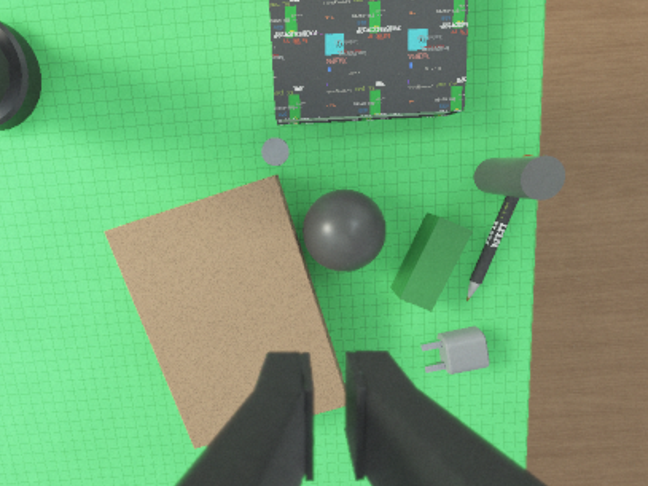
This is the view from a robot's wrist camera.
- What's the depth to the ball seen at x=344, y=230?
[A] 6 inches [B] 11 inches
- [B] 11 inches
- Estimate the camera's range to the box seen at x=225, y=300.
[A] 7 inches [B] 4 inches [C] 3 inches [D] 12 inches
- [D] 12 inches
- The coin seen at x=274, y=152 or the cylinder seen at x=521, y=177: which one is farther away from the camera?
[A] the coin [B] the cylinder
- [A] the coin
- Give me the range from the camera to point x=632, y=126.
[A] 105 inches [B] 51 inches
- [B] 51 inches
- Say the depth of the block seen at x=430, y=262.
[A] 13 inches [B] 22 inches [C] 38 inches [D] 66 inches
- [A] 13 inches
